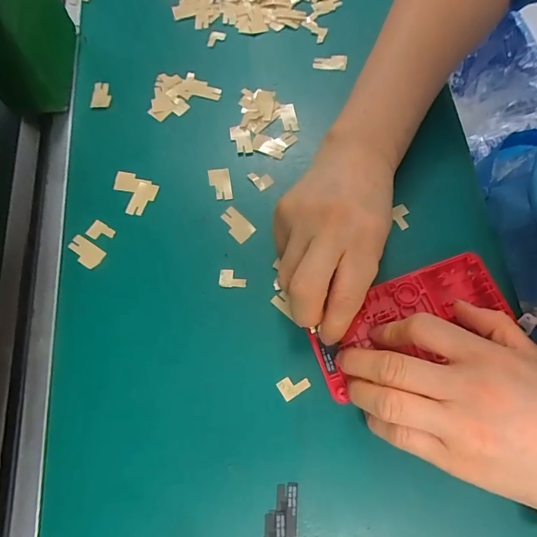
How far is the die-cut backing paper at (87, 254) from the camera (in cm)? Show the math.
Edge pixels: (71, 240), (100, 263)
Physical span ≈ 2.6 cm
Span in pixels = √((100 − 71)² + (263 − 240)²) = 37 px
Focal length ≈ 390 px
Depth = focal length × physical span / span in pixels = 390 × 2.6 / 37 = 27.4 cm
